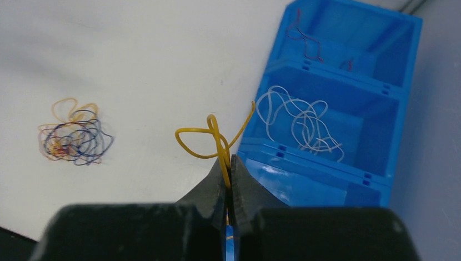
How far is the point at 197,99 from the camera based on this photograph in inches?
19.88

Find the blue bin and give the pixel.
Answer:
(329, 186)

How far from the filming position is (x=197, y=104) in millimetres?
503

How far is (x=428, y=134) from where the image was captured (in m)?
0.360

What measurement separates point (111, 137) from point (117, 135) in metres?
0.013

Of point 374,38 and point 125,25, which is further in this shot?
point 125,25

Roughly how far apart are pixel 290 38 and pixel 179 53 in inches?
9.79

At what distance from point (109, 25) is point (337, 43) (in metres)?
0.518

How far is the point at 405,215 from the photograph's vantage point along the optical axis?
0.359m

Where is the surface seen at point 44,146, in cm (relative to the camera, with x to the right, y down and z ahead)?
(-38.3, 3.4, 48.6)

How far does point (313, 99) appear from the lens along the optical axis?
0.483m

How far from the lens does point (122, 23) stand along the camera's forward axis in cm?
54.6

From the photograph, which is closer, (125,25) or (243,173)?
(243,173)

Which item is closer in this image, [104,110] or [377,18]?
[377,18]

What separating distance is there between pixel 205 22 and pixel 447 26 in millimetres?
449

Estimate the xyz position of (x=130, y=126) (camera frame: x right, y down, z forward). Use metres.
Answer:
(-0.210, -0.008, 0.493)

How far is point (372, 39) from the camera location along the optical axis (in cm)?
49.0

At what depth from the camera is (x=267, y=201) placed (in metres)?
0.079
